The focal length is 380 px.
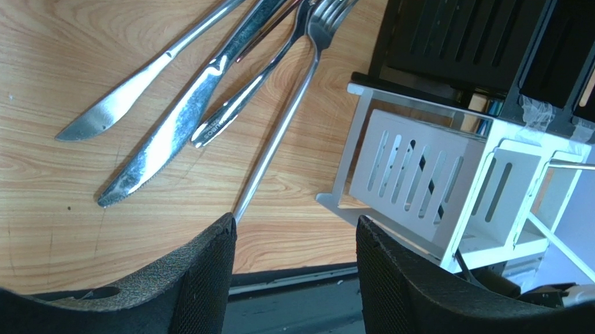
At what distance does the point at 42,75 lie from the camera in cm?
19.4

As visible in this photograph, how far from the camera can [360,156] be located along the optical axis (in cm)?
31.0

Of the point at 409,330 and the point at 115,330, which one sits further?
the point at 409,330

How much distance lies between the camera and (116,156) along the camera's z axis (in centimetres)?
22.9

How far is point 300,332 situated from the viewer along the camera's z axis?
1.288 ft

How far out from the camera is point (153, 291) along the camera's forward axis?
73 mm

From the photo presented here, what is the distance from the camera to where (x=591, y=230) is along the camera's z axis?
0.72 meters

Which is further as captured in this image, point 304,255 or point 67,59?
point 304,255

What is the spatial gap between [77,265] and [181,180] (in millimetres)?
85

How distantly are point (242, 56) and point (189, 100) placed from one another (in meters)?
0.05

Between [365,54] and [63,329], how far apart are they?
0.31m

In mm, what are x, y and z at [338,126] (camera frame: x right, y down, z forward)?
(35, -35, 326)

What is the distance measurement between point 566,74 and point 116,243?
0.34 m

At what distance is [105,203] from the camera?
0.23m

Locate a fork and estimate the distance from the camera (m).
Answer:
(330,7), 0.273 m

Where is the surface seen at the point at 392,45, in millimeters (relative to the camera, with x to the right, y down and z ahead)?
(76, -97, 302)

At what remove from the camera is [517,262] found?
705 millimetres
